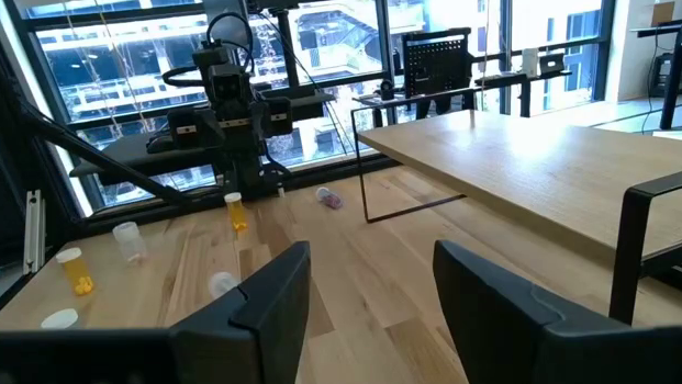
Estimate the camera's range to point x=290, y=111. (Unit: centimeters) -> ~61.2 cm.
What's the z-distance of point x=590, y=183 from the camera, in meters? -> ~0.244 m.
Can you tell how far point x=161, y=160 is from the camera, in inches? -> ~40.1 in.
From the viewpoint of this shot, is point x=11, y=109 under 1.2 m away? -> Yep.
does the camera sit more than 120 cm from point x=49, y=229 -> Nope.
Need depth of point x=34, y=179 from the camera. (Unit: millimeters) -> ~625 mm.
